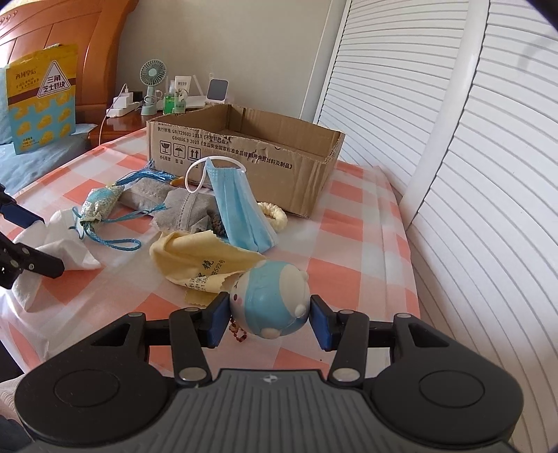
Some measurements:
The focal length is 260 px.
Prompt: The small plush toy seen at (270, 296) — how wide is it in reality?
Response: 3.9 cm

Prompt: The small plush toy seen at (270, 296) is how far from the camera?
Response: 11.6 cm

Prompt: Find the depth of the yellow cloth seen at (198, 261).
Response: 20.2 cm

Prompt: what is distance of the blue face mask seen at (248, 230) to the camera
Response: 23.1 cm

